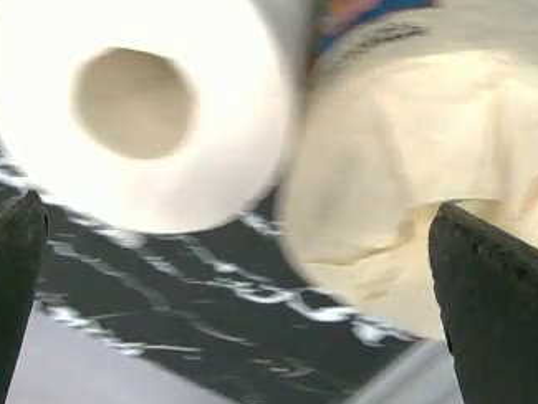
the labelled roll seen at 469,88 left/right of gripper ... right
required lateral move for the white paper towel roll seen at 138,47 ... left
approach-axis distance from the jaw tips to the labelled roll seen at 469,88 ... 1.4 in
